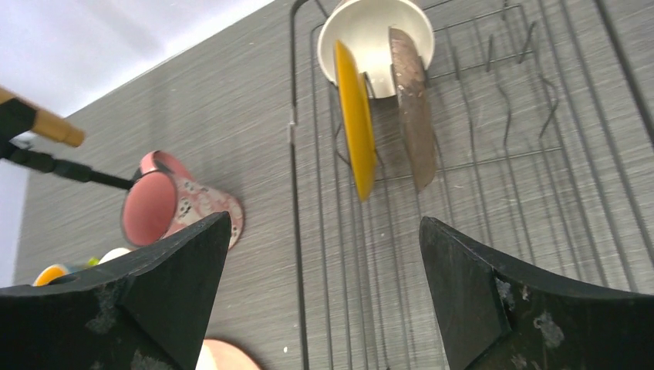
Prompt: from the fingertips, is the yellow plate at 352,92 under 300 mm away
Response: Yes.

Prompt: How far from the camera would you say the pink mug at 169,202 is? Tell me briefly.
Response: From where the picture was taken, the pink mug at 169,202 is about 358 mm away.

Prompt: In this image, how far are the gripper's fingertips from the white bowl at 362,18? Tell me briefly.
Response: Straight-line range from the fingertips to the white bowl at 362,18: 243 mm.

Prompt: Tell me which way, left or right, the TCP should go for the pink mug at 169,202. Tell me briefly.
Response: Horizontally, the pink mug at 169,202 is offset from the gripper to the left.

